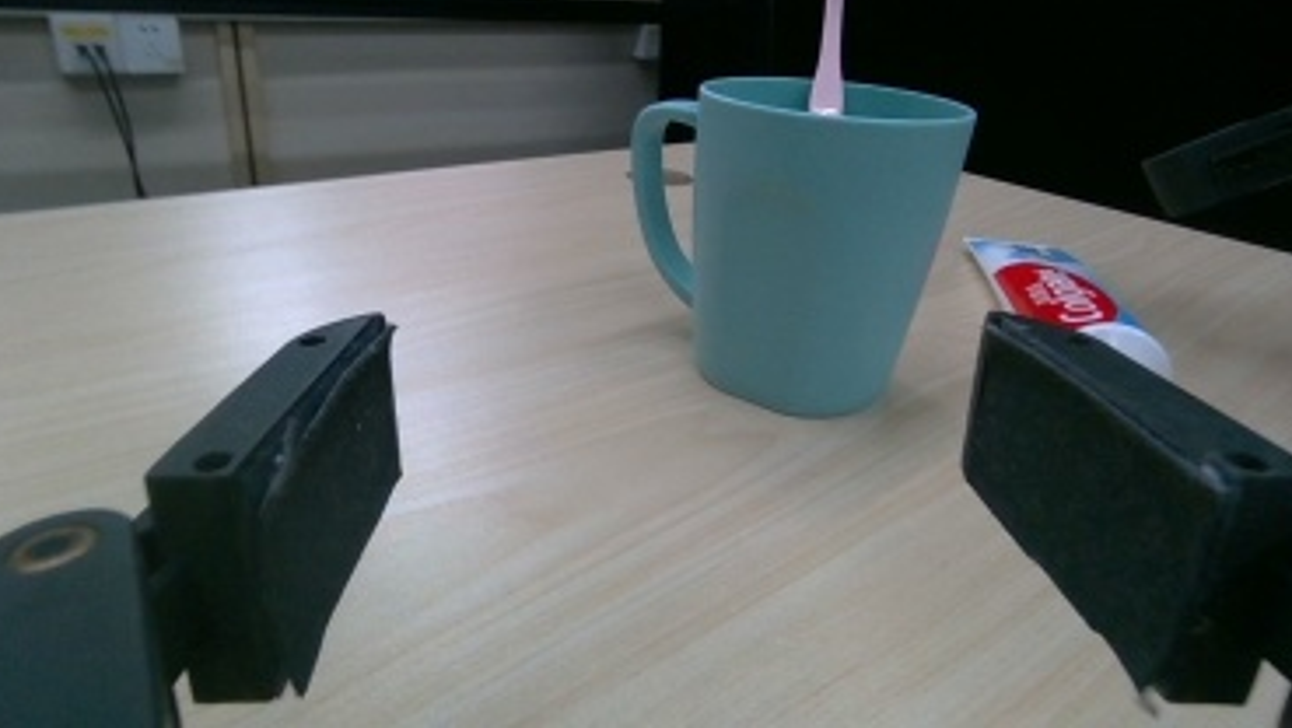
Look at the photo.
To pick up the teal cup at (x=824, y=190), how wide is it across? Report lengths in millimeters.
111 millimeters
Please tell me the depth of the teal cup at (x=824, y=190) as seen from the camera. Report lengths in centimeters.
21.8 centimeters
